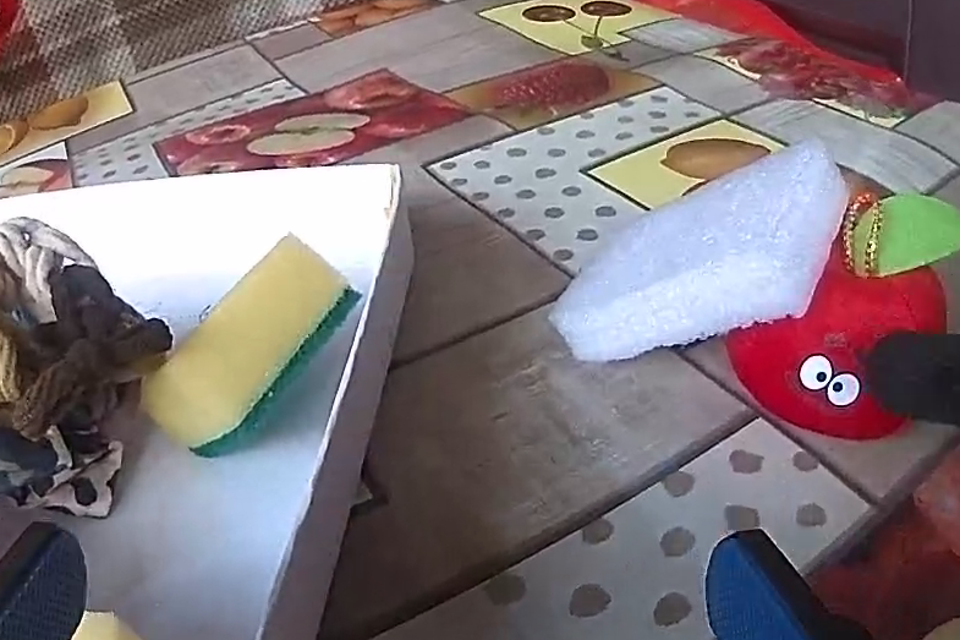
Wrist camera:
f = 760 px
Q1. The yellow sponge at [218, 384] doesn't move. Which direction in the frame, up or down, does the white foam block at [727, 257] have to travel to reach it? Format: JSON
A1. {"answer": "down"}

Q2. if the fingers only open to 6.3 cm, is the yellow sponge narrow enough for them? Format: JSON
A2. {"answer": true}

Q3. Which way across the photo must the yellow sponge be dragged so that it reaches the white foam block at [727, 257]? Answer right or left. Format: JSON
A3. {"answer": "right"}

